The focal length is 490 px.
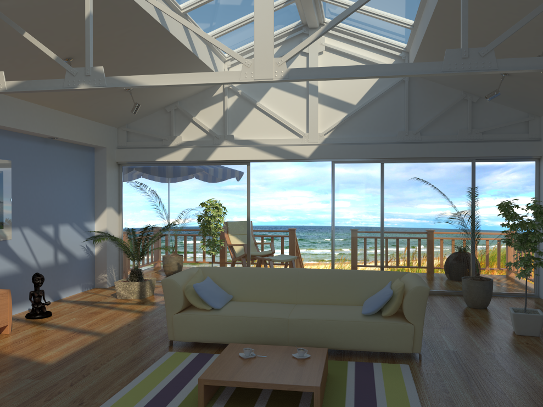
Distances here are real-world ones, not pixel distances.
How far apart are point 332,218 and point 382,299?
315 cm

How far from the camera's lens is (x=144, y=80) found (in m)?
3.66

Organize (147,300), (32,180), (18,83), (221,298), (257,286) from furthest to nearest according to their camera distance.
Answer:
1. (147,300)
2. (32,180)
3. (257,286)
4. (221,298)
5. (18,83)

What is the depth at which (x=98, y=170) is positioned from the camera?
25.0 ft

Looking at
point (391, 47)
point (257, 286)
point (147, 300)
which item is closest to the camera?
point (257, 286)

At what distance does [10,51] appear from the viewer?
464 cm

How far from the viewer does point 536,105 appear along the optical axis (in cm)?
640

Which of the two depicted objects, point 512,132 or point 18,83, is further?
point 512,132

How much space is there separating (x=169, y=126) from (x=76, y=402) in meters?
5.22

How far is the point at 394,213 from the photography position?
23.7 feet

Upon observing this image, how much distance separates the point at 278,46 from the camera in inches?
296

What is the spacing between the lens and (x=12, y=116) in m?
5.55

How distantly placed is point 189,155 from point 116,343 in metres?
3.66

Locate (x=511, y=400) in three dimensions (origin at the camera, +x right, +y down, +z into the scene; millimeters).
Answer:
(1658, 1360, 3352)

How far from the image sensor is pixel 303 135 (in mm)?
7408

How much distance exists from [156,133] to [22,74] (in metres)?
2.85

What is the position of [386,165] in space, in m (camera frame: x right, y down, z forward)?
(1.70, -0.56, 7.22)

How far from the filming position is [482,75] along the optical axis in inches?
239

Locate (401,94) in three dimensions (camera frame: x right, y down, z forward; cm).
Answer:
(192, -161, 720)

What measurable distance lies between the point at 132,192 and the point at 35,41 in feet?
14.2

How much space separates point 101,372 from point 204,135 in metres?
4.56

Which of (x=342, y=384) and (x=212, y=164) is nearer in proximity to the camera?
(x=342, y=384)
